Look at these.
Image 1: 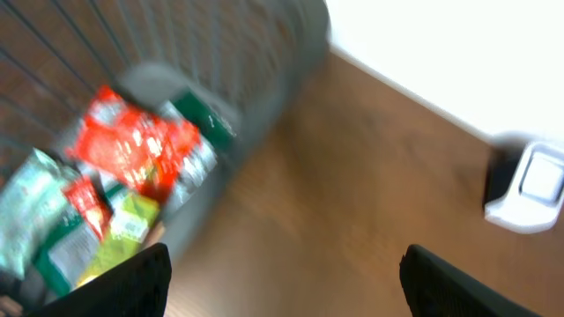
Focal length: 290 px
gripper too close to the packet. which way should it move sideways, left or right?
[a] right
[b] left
[a]
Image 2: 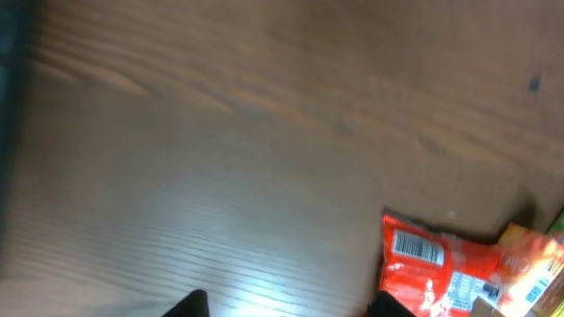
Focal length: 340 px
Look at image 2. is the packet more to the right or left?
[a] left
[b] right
[b]
